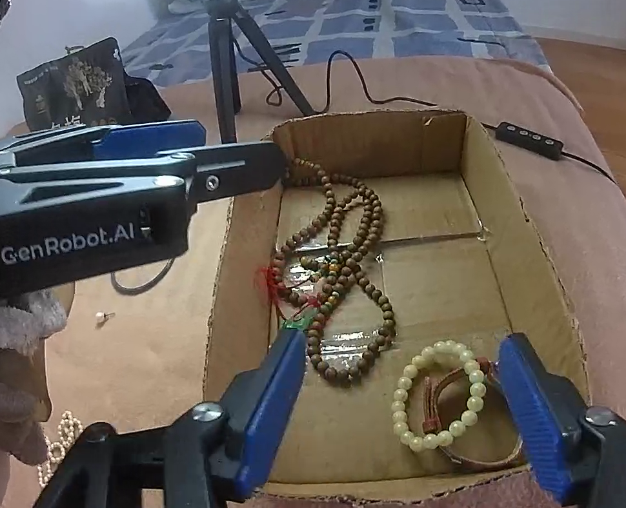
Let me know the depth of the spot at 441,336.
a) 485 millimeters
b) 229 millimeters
b) 229 millimeters
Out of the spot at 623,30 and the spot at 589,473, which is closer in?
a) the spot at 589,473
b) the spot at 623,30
a) the spot at 589,473
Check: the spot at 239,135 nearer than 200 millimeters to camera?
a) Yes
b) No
b) No
